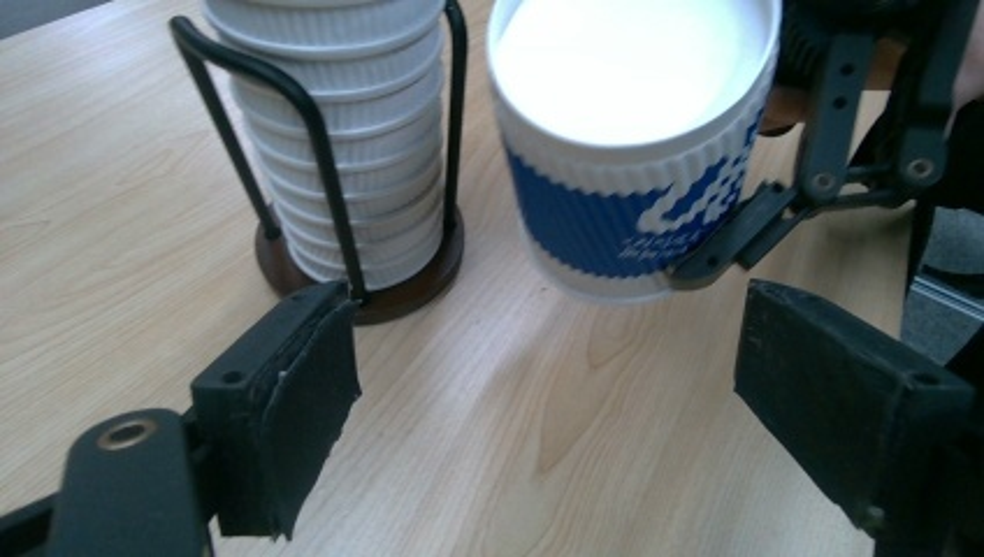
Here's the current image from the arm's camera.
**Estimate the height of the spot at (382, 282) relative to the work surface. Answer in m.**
~0.017 m

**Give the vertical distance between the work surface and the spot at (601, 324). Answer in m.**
~0.000 m

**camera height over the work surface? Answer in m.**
~0.214 m

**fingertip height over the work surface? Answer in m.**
~0.120 m

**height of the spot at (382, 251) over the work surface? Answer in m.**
~0.038 m

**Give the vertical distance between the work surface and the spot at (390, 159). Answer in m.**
~0.088 m

